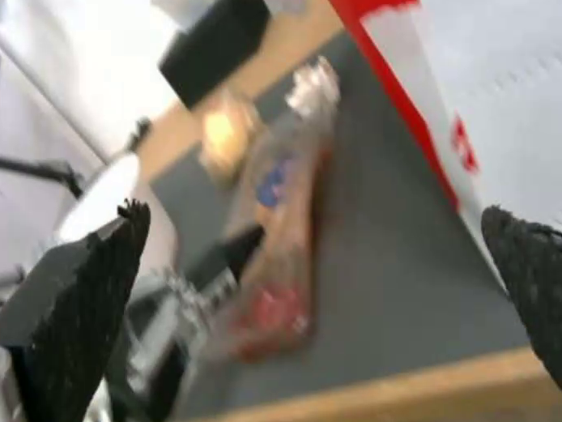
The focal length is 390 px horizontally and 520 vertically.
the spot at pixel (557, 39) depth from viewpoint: 0.139 metres
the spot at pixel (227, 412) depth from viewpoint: 0.308 metres
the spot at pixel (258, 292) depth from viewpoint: 0.302 metres
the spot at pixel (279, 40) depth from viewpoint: 0.700 metres
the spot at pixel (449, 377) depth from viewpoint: 0.216 metres
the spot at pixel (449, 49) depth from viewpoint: 0.155 metres
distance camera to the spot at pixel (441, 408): 0.225 metres
